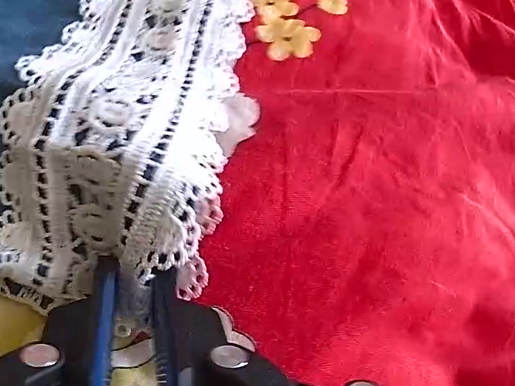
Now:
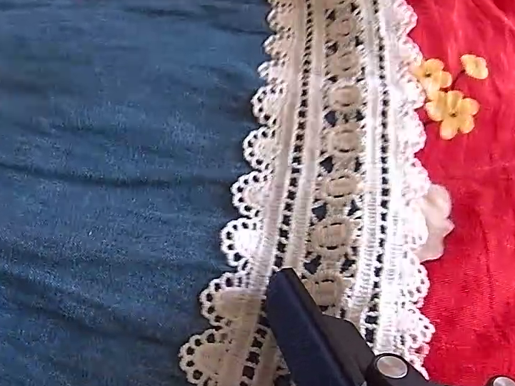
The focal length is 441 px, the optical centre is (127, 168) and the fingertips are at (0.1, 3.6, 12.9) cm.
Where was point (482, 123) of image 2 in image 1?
[324, 52]
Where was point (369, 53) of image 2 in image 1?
out of view
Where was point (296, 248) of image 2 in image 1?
[69, 118]
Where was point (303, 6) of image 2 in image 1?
out of view
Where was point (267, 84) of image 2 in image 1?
out of view
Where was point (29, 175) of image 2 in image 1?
out of view
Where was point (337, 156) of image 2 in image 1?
[147, 52]
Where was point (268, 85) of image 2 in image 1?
out of view
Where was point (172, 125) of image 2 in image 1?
[10, 21]
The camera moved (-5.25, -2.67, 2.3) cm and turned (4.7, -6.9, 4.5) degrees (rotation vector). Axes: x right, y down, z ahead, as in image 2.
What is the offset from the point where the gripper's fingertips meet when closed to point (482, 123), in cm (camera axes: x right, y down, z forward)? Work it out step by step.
Match in image 1: (324, 52)
Lens distortion: too large to triangulate
Estimated depth ~ 14.9 cm
Right of the camera ~ 15.9 cm
Down from the camera ~ -2.0 cm
Offset = (right, down, depth) - fingertips = (15.9, -2.0, 14.9) - (0.1, 3.6, 12.9) = (15.8, -5.6, 2.0) cm
Between the fingers? no
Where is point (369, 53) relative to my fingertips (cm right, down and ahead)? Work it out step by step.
Match in image 1: out of view, so can't triangulate
Estimated depth ~ 15.2 cm
Right of the camera ~ 9.6 cm
Down from the camera ~ -4.5 cm
Offset = (right, down, depth) - fingertips = (9.6, -4.5, 15.2) - (0.1, 3.6, 12.9) = (9.5, -8.1, 2.3) cm
Between the fingers? no
